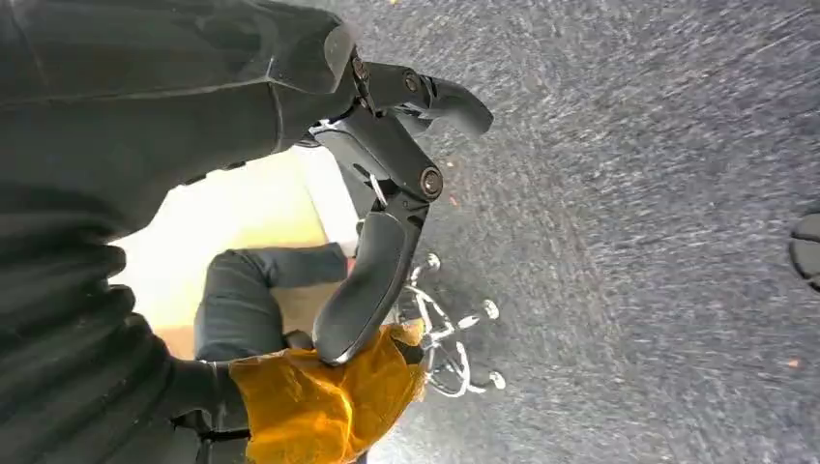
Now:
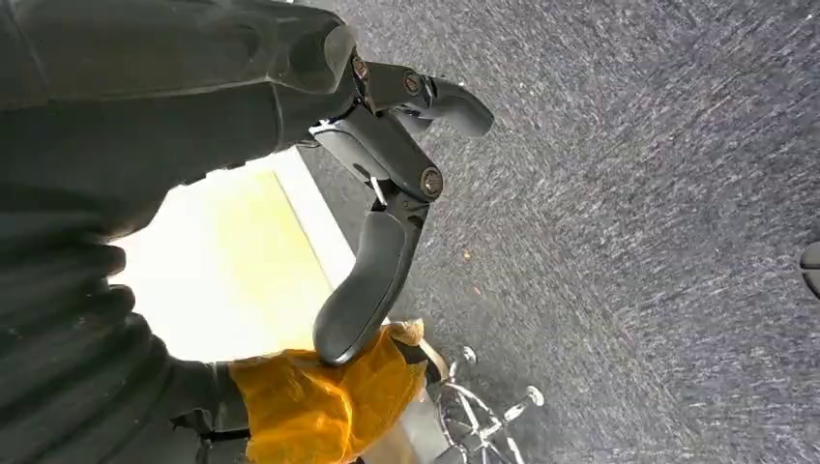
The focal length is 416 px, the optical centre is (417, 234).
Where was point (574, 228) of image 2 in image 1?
[570, 156]
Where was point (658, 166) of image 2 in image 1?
[680, 105]
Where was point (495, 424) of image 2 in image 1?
[448, 329]
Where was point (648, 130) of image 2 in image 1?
[682, 61]
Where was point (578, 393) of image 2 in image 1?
[533, 314]
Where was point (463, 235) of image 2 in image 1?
[450, 142]
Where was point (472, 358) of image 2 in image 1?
[436, 265]
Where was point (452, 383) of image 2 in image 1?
[412, 286]
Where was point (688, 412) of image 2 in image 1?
[632, 345]
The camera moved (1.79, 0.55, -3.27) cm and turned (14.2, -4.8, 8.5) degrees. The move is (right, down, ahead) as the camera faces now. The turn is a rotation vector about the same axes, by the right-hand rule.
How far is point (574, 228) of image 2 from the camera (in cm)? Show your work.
Match in image 1: (570, 156)
Lens distortion: small
Without the rotation = (570, 156) rotated by (-14.2, 4.8, -8.5) degrees = (601, 234)
Disparity in x = 601 − 574 = 27 px
Pixels from centre = 601 − 417 = 184 px
Depth = (focal length × move right − pixels from centre × move ahead) ÷ disparity = (416 × 1.79 − 184 × (-3.27)) ÷ 27 = (744.64 − (-601.68)) ÷ 27 = 1346.32 ÷ 27 = 49.9 cm
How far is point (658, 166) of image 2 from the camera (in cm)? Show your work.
Match in image 1: (680, 105)
Lens distortion: small
Without the rotation = (680, 105) rotated by (-14.2, 4.8, -8.5) degrees = (700, 168)
Disparity in x = 700 − 658 = 42 px
Pixels from centre = 700 − 417 = 283 px
Depth = (focal length × move right − pixels from centre × move ahead) ÷ disparity = (416 × 1.79 − 283 × (-3.27)) ÷ 42 = (744.64 − (-925.41)) ÷ 42 = 1670.05 ÷ 42 = 39.8 cm
